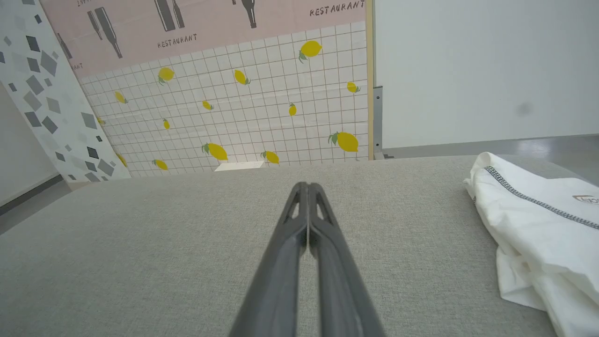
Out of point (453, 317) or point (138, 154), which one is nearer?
point (453, 317)

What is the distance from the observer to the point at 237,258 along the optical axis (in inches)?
10.43

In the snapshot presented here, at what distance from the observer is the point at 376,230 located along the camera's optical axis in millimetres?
268

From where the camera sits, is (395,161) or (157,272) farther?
(395,161)

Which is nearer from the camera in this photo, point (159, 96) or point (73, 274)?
point (73, 274)

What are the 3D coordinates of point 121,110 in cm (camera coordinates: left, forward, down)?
(82.8, 105.7, -26.7)

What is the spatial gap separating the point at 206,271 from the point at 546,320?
11.98 inches

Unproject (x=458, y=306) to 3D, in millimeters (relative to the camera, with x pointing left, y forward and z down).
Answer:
(-129, 181, 113)

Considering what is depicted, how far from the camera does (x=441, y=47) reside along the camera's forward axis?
87.5cm

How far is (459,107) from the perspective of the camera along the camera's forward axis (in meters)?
0.970

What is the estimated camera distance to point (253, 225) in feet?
1.032

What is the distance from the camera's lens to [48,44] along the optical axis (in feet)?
3.124

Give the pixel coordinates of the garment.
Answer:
(538,225)

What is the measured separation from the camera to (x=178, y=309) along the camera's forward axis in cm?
21.8

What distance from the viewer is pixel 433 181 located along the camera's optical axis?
341 mm

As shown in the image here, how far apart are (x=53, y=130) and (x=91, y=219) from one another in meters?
1.291

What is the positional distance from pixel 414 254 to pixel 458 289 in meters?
0.047

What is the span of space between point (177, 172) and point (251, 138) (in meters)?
0.478
